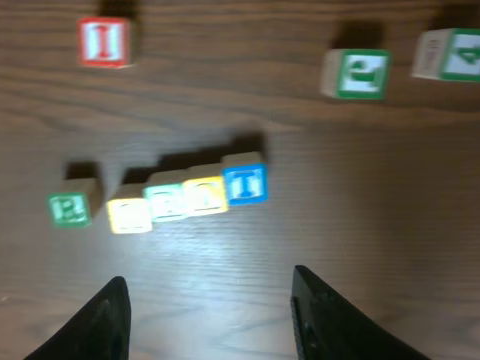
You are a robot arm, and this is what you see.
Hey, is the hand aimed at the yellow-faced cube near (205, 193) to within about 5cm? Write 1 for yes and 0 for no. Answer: 1
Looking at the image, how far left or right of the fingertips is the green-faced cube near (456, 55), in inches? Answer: right by 6in
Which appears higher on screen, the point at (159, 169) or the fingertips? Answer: the point at (159, 169)
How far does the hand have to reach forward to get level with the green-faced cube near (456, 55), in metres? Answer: roughly 0.14m
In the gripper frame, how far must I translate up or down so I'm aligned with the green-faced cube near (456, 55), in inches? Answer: up by 2in
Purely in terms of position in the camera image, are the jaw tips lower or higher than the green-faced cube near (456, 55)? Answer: lower
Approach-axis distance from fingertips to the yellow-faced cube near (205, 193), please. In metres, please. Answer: roughly 0.14m
